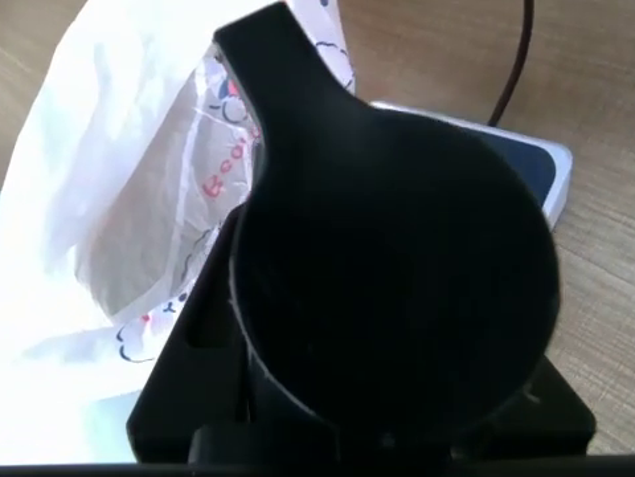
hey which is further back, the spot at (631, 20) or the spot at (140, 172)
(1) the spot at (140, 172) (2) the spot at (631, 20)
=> 1
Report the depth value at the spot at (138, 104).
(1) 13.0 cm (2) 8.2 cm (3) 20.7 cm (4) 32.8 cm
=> 4
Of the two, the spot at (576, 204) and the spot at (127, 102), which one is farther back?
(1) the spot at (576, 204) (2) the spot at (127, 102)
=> 2
